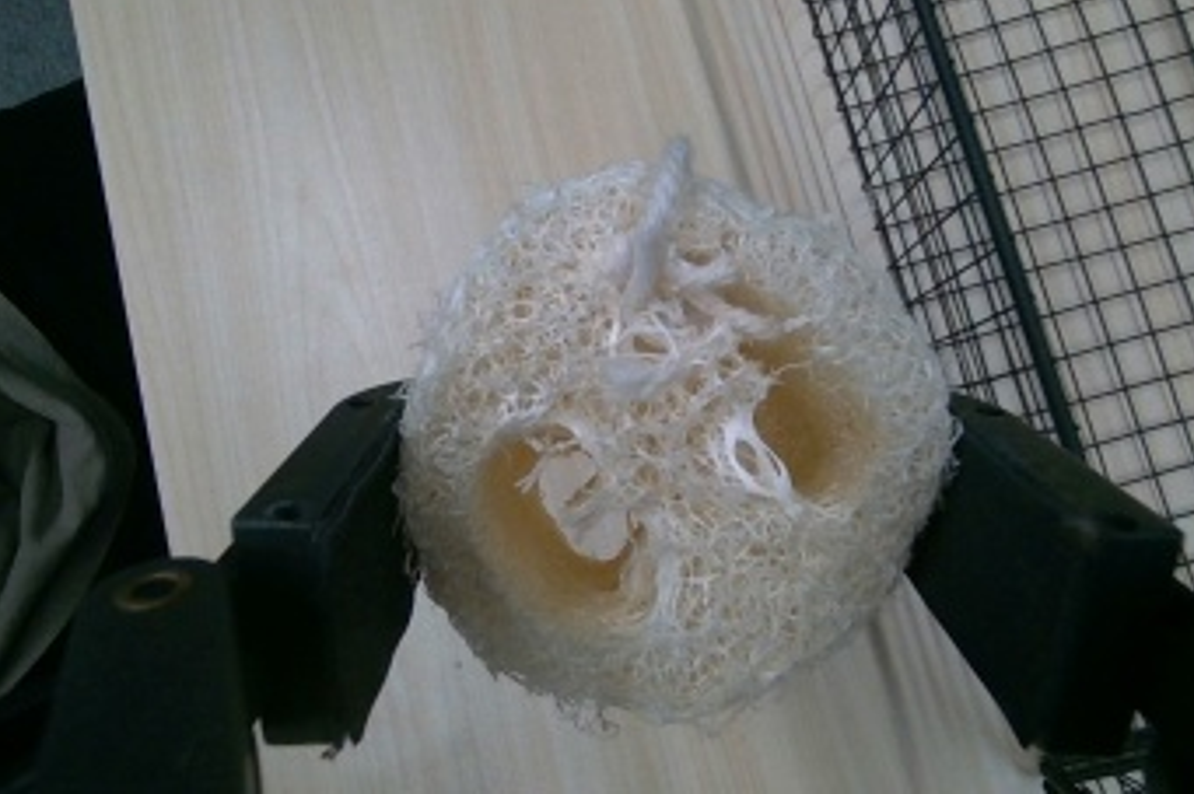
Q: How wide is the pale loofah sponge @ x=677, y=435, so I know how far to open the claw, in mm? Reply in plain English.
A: The span of the pale loofah sponge @ x=677, y=435 from edge to edge is 50 mm.
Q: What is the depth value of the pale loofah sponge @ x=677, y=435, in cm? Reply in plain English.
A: In this image, the depth of the pale loofah sponge @ x=677, y=435 is roughly 6.9 cm.
